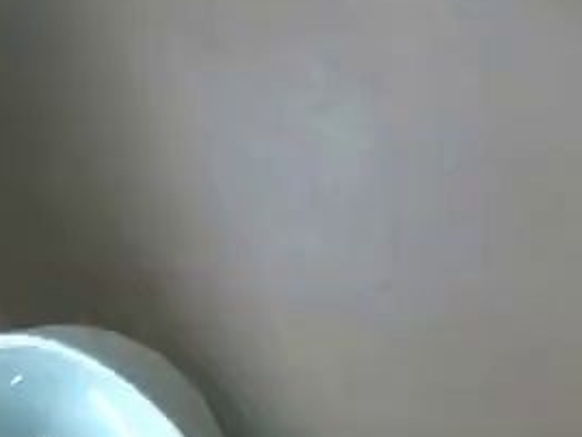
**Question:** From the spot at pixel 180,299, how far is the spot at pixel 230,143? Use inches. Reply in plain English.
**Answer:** About 4 in apart.

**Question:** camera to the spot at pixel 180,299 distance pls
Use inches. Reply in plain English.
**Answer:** About 16 in.

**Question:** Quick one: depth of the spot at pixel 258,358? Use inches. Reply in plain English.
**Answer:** The depth is 16 in.

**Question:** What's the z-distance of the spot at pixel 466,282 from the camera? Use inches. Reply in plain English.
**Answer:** It's 13 in away.

